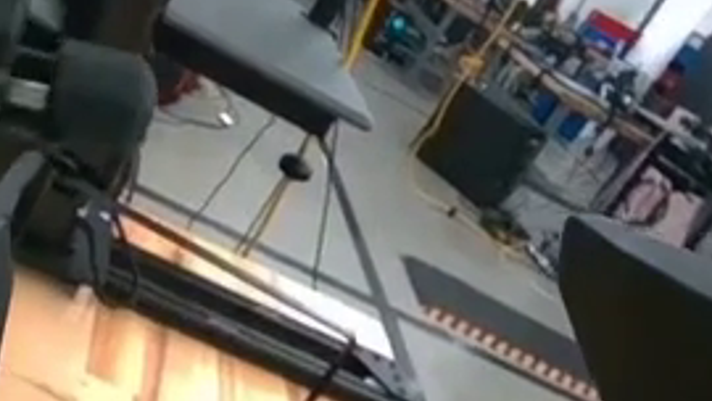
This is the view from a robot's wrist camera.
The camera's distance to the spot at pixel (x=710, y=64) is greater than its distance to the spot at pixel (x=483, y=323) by 1.06 m.
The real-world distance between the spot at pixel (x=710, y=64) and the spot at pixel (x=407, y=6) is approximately 1.76 m.
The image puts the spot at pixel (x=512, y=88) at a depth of 5.37 m.
